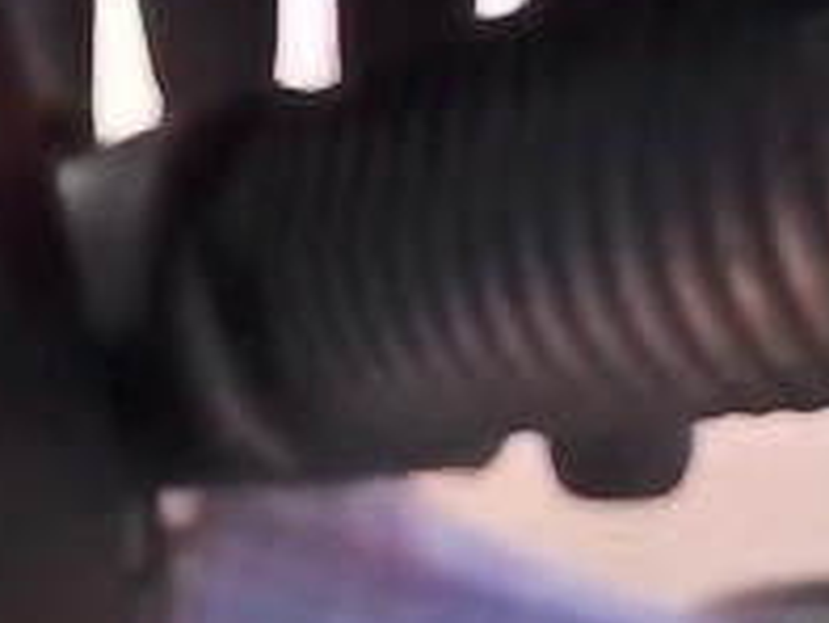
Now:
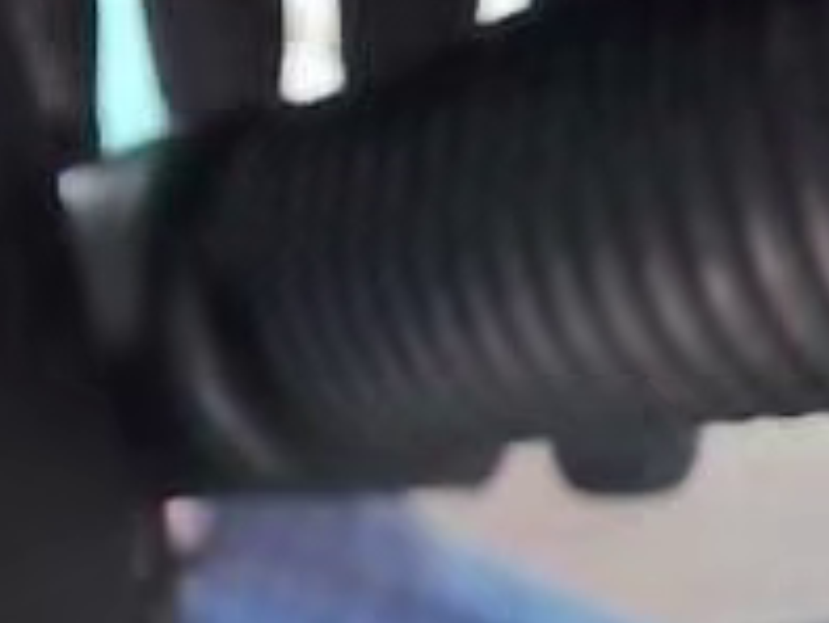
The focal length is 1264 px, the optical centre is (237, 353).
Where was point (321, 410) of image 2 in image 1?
on the gripper
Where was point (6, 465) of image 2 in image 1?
on the gripper
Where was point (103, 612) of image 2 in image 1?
on the gripper
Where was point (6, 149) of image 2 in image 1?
on the gripper
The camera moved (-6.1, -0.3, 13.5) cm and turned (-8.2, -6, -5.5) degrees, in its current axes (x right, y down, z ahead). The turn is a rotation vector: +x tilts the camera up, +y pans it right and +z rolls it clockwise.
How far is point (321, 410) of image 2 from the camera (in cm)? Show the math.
Same point in image 1: it moves with the camera, so can't triangulate
Estimated depth: about 8.0 cm
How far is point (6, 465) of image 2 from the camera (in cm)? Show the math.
Same point in image 1: it moves with the camera, so can't triangulate
Estimated depth: about 7.2 cm
